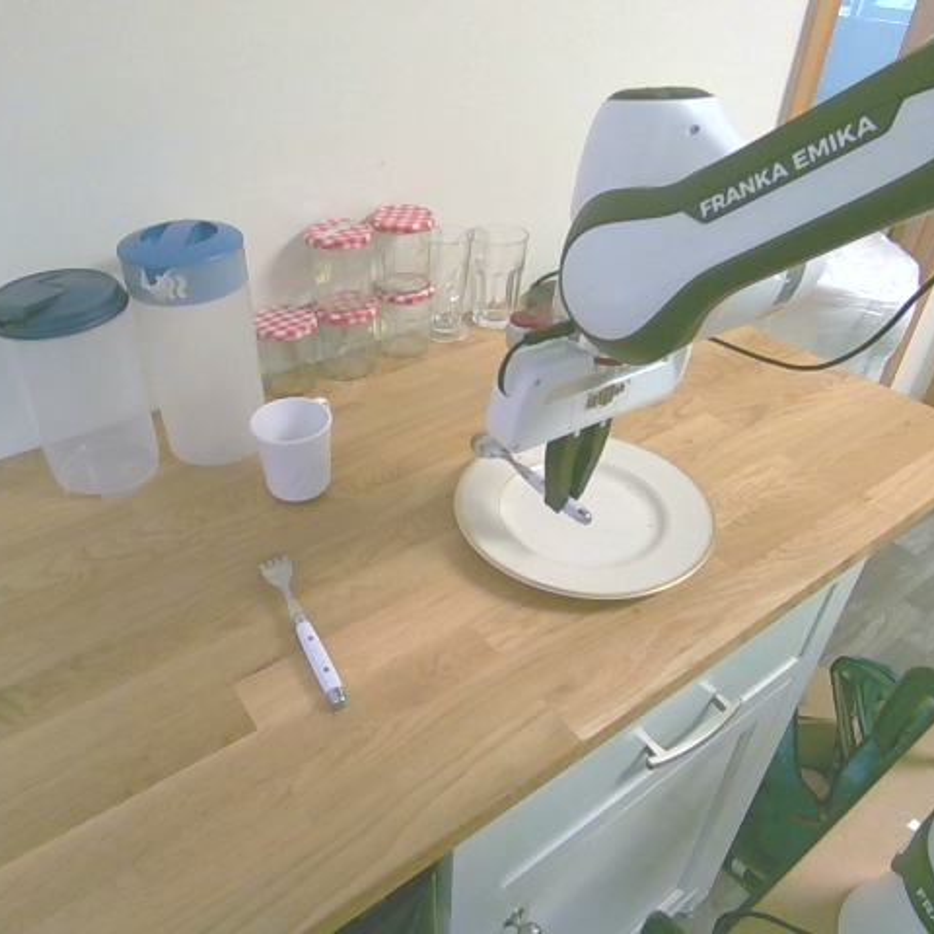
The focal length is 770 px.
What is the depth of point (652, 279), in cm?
40.4
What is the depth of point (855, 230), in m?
0.339
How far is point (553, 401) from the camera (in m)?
0.585
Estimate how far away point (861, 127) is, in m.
0.322
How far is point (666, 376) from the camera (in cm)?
65.6
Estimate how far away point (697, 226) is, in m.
0.383
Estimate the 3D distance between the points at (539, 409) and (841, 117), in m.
0.288
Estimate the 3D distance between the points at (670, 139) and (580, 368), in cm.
17.0
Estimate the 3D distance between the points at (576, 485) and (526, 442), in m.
0.119
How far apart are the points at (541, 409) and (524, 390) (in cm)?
3.1
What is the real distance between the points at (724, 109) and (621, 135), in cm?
6.5
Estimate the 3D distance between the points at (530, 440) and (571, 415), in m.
0.042
